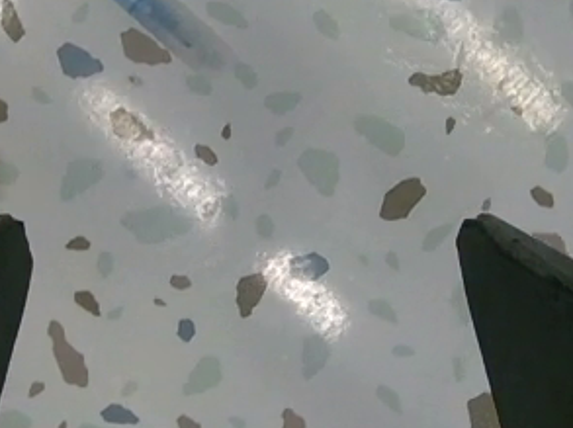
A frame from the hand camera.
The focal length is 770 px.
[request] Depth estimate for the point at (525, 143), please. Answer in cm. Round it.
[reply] Somewhere near 30 cm.
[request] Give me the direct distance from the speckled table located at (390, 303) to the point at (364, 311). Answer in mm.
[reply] Best guess: 11 mm.
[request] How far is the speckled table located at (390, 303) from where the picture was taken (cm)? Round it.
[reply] Close to 31 cm.
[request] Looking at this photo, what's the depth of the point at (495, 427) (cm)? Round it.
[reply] Roughly 33 cm.
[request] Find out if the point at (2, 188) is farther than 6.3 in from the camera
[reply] yes
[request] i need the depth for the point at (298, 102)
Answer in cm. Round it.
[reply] Its depth is about 29 cm.
